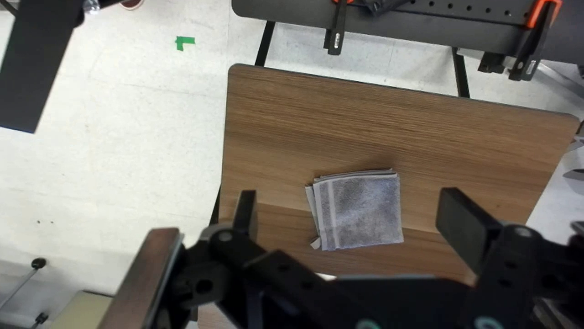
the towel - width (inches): 7
